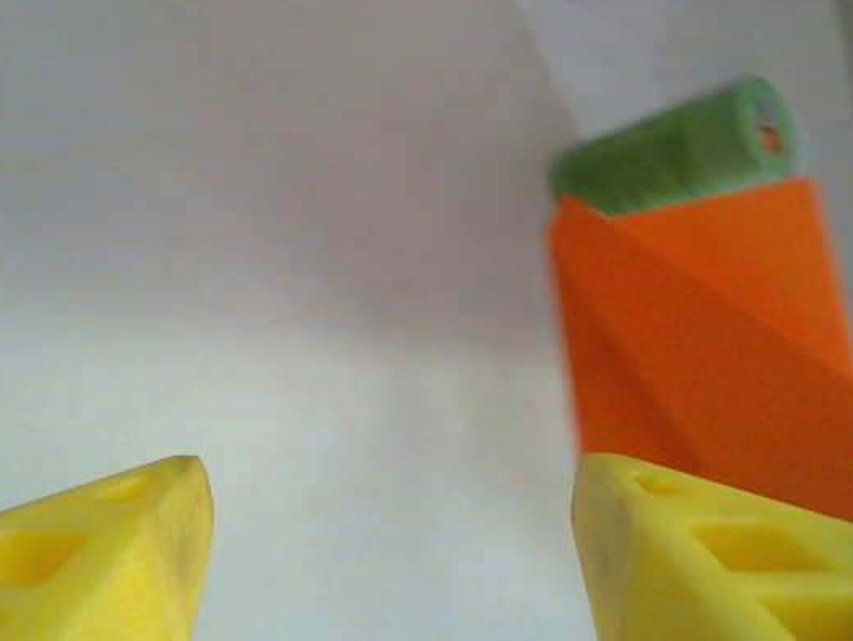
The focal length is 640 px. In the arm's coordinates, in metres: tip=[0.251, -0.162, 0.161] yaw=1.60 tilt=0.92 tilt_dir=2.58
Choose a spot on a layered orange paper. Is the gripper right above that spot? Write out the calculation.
Layered orange paper: at (707, 335)
Going straight down, the gripper lands at: (129, 459)
Error right in the picture ≈ 0.138 m
Error up in the picture ≈ 0.035 m
Picture right, in the arm's axes = (cos(yaw), sin(yaw)) = (cos(1.60), sin(1.60)) = (-0.029, 1.000)
Picture up, in the arm's axes = (-sin(yaw), cos(yaw)) = (-1.000, -0.029)
Move = error right × picture right + error up × picture up = 0.138 × (-0.029, 1.000) + 0.035 × (-1.000, -0.029) = (-0.039, 0.137) m
New position = tip + move = (0.251, -0.162) + (-0.039, 0.137) = (0.212, -0.025) m
Length of the move = √((-0.039)² + 0.137²) = 0.142 m
Lined up (within 0.02 m)? 0.142 ≥ 0.02, so no
